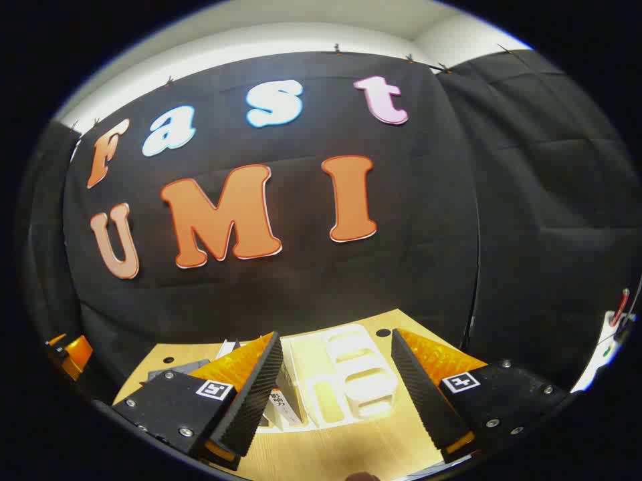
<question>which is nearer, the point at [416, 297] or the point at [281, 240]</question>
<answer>The point at [281, 240]</answer>
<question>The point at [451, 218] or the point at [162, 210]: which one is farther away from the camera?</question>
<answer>The point at [451, 218]</answer>
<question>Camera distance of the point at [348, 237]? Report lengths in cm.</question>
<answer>71.6 cm</answer>
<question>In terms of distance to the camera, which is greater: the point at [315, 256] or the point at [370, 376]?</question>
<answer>The point at [315, 256]</answer>
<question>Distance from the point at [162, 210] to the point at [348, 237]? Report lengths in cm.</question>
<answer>64.9 cm</answer>
